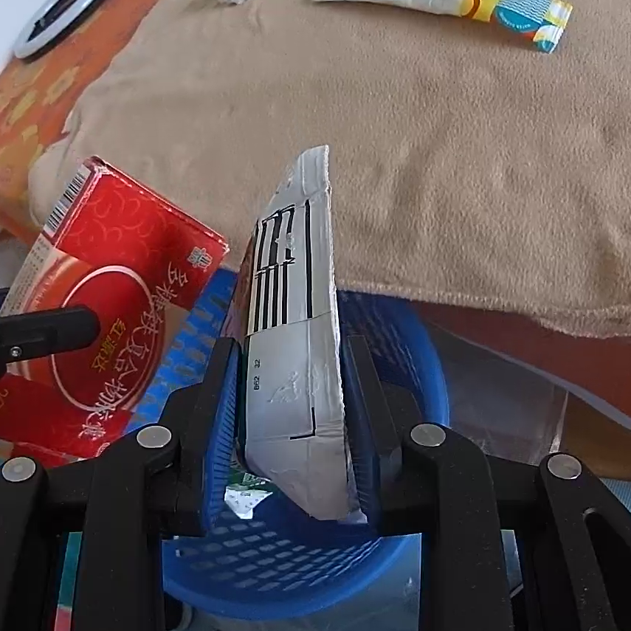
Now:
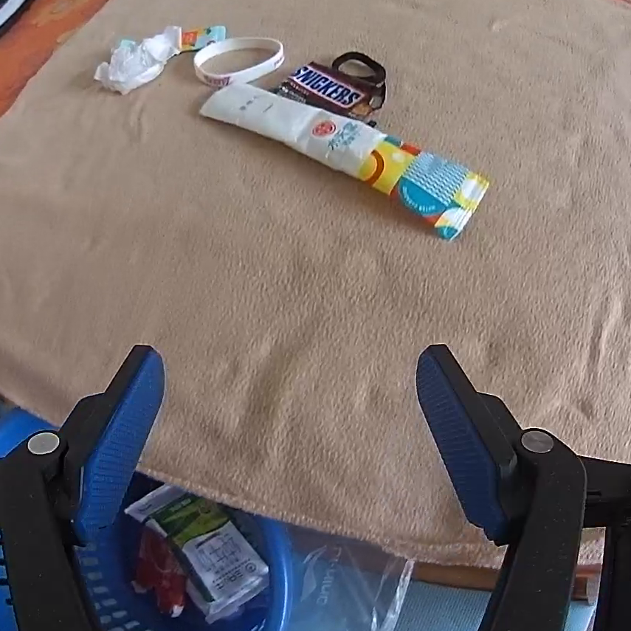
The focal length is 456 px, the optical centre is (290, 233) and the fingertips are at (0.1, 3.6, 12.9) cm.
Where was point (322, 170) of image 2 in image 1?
[428, 17]
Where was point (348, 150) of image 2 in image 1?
out of view
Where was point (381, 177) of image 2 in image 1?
[479, 9]
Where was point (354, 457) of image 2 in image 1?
[501, 228]
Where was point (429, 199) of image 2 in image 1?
[523, 20]
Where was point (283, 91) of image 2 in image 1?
out of view
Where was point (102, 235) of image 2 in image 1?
[240, 103]
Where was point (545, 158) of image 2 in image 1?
out of view
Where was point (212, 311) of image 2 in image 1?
[351, 133]
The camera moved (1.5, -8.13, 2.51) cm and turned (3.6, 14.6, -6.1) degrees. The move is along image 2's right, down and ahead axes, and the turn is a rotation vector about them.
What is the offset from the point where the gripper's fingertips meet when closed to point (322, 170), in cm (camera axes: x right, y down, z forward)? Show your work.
Same point in image 1: (428, 17)
Lens distortion: too large to triangulate
Depth by eye: about 27.2 cm
Right of the camera = (x - centre x) * depth / focal length = (322 - 290) * 27.2 / 456 = 1.9 cm
Down from the camera = (y - centre y) * depth / focal length = (170 - 233) * 27.2 / 456 = -3.8 cm
Offset = (right, down, depth) - fingertips = (1.9, -3.8, 27.2) - (0.1, 3.6, 12.9) = (1.8, -7.4, 14.3) cm
Between the fingers? no
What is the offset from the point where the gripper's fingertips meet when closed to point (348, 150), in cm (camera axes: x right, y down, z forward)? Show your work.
Same point in image 1: out of view, so can't triangulate
Depth by eye: about 25.3 cm
Right of the camera = (x - centre x) * depth / focal length = (348 - 290) * 25.3 / 456 = 3.2 cm
Down from the camera = (y - centre y) * depth / focal length = (150 - 233) * 25.3 / 456 = -4.6 cm
Offset = (right, down, depth) - fingertips = (3.2, -4.6, 25.3) - (0.1, 3.6, 12.9) = (3.1, -8.2, 12.4) cm
Between the fingers? no
